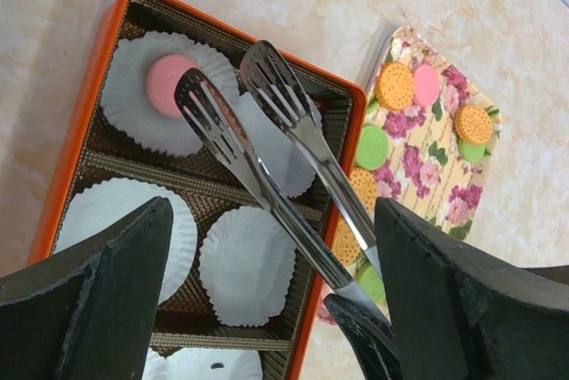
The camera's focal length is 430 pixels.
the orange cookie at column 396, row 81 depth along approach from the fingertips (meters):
0.248
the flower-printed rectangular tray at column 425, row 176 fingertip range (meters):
0.365
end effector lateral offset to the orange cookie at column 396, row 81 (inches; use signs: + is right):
+4.9
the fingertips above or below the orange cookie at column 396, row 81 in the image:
below
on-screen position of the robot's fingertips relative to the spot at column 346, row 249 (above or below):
above
